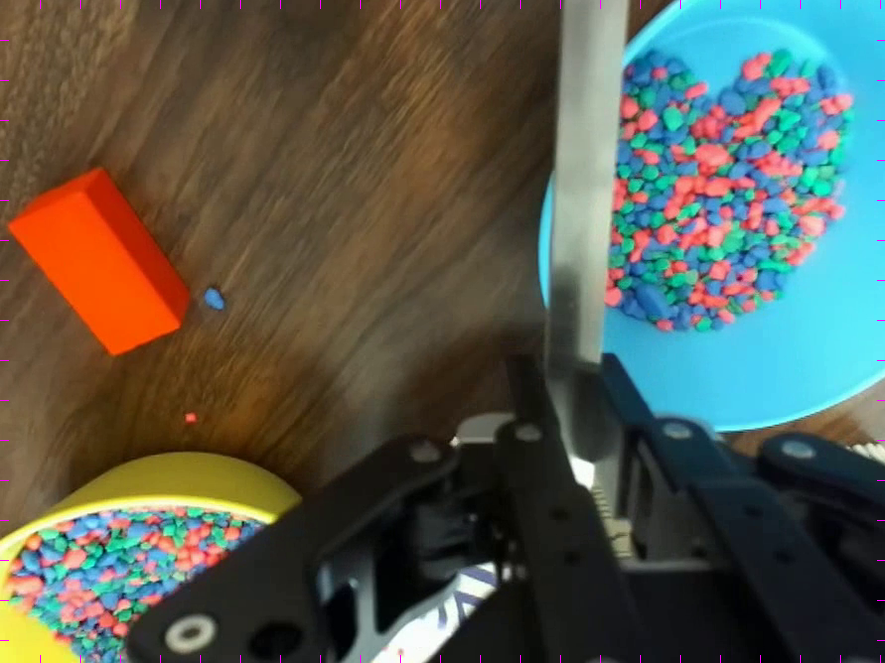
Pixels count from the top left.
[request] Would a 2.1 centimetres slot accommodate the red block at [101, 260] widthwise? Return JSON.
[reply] {"estimate": false}
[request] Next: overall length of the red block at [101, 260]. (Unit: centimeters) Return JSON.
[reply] {"estimate_cm": 6.2}
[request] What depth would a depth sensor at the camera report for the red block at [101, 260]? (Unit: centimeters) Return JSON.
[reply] {"estimate_cm": 25.2}
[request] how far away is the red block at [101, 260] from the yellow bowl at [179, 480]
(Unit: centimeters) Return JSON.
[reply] {"estimate_cm": 8.6}
